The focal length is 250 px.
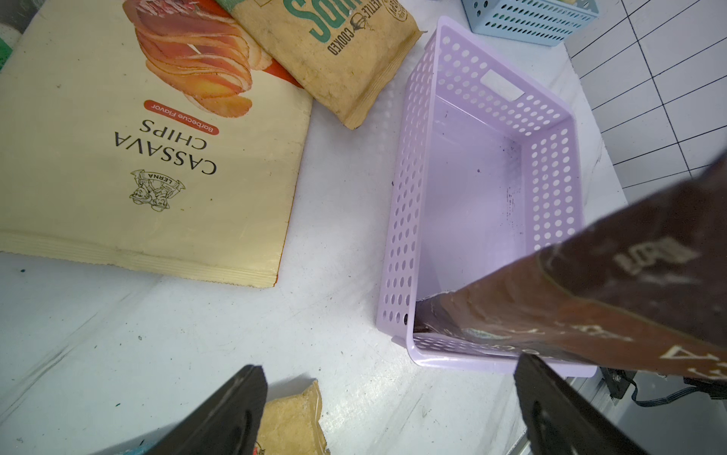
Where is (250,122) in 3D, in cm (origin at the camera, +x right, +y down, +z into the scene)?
(-11.7, -9.3, 23.9)

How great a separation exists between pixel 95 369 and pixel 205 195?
131 mm

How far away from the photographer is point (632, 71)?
22.66 inches

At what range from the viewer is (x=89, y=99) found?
18.9 cm

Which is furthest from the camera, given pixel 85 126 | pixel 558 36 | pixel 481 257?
pixel 558 36

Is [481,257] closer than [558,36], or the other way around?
[481,257]

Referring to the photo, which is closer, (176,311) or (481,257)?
(176,311)

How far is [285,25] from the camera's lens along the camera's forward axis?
9.57 inches

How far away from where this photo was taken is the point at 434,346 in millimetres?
227

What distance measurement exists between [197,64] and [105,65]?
0.200 feet

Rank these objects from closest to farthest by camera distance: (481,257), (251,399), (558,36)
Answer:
(251,399)
(481,257)
(558,36)

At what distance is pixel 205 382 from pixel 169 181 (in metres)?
0.150

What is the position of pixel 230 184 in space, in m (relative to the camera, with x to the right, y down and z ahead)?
(-0.128, -0.037, 0.224)

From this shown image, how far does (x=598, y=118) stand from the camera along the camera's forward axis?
0.647 meters

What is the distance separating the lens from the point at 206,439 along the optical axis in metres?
0.063

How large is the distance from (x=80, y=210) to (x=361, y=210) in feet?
0.712

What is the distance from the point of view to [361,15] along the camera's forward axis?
286mm

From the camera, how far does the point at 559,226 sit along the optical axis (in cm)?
34.0

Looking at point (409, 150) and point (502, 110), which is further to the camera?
point (502, 110)

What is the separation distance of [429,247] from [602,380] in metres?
0.387

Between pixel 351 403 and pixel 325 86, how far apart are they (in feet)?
0.949

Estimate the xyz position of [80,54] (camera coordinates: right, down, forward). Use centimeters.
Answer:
(-22.0, -12.1, 19.0)

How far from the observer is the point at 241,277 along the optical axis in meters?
0.216
